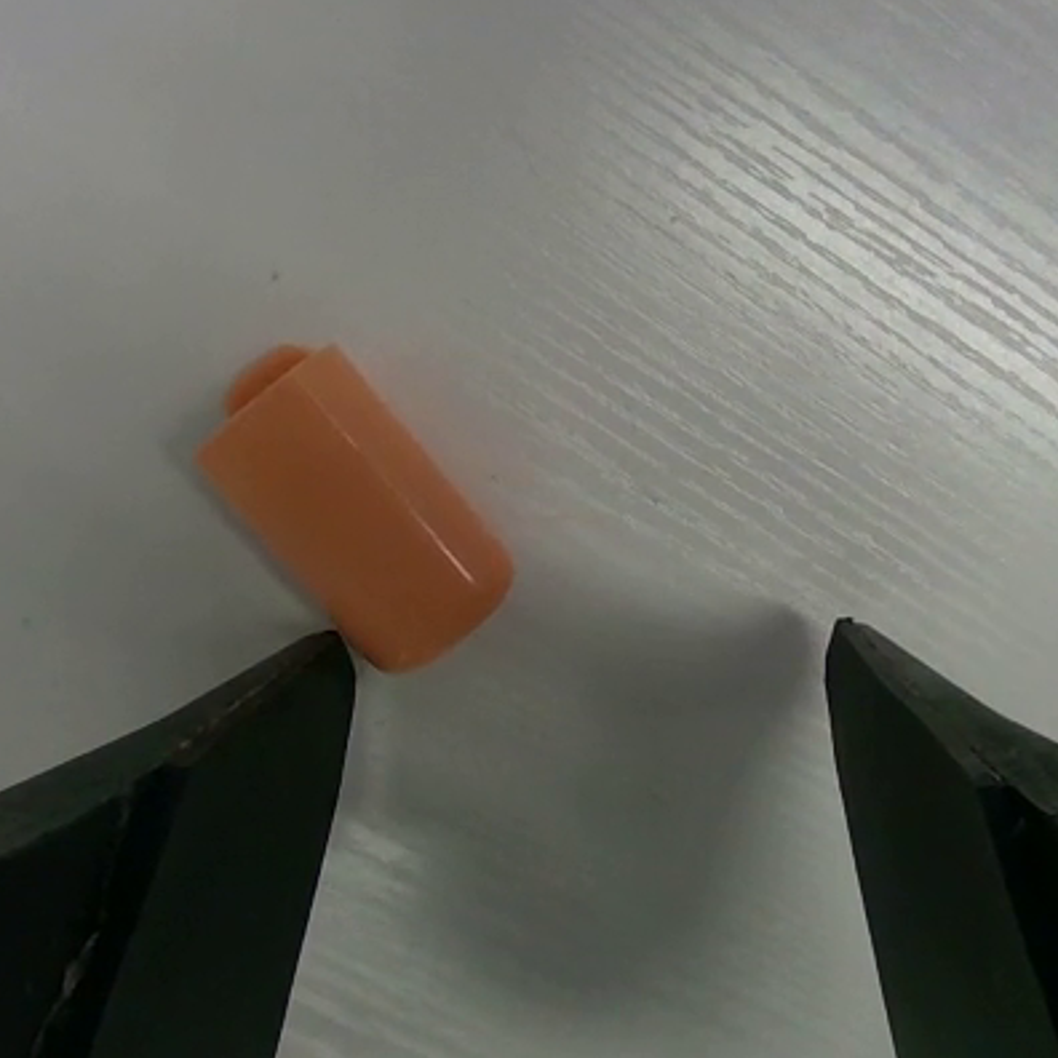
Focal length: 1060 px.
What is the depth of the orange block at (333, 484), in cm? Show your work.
Real span ≈ 4.6 cm
Edges: (241, 374), (460, 636)
Span in the image = sqrt((460 - 241)^2 + (636 - 374)^2) = 341 px
Depth = focal length * real span / span in the image = 1060 * 4.6 / 341 = 14.3 cm
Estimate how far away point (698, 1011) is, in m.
0.16
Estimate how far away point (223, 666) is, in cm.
14.8
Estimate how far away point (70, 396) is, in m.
0.14
